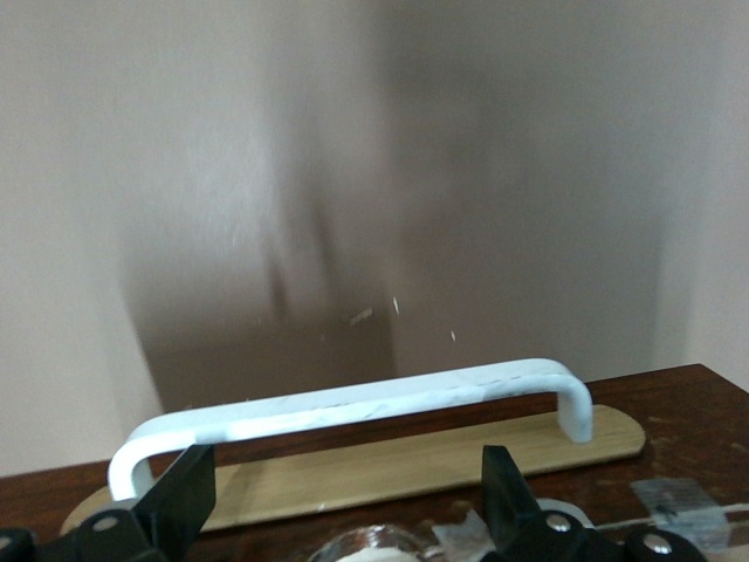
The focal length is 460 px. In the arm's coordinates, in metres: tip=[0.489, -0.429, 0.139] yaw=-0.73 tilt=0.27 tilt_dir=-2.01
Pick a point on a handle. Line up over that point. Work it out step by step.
Handle: at (412, 395)
Where the gripper would land: (344, 302)
Offset right in the image ≈ 0.023 m
Offset up in the image ≈ 0.021 m (as if seen from straight overhead; perspective puts the point's pixel below the landing spot)
Image right, in the arm's axes = (cos(yaw), sin(yaw)) = (cos(-0.73), sin(-0.73)) = (0.745, -0.667)
Image up, in the arm's axes = (-sin(yaw), cos(yaw)) = (0.667, 0.745)
Move = offset right · image right + offset up · image up = 0.023 · (0.745, -0.667) + 0.021 · (0.667, 0.745) = (0.031, 0.000) m
Target = tip + move = (0.489, -0.429) + (0.031, 0.000) = (0.520, -0.429) m
Length of the move = √(0.031² + 0.000²) = 0.031 m
Lined up before moving (within 0.02 m)? 0.031 ≥ 0.02, so no
